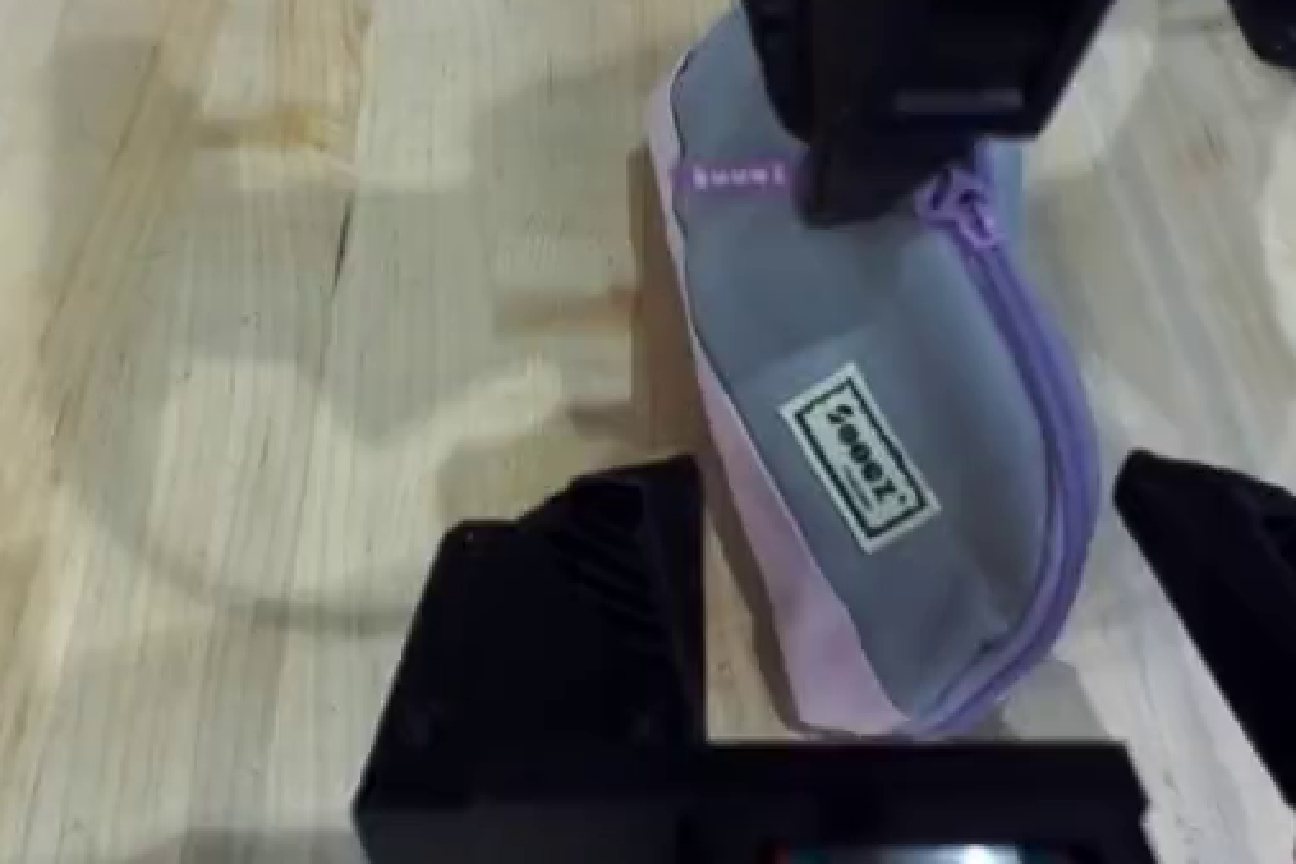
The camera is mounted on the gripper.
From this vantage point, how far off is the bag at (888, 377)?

Estimated at 20.3 cm.

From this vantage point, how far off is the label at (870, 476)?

Estimated at 20.7 cm.

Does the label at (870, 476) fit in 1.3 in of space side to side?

Yes.

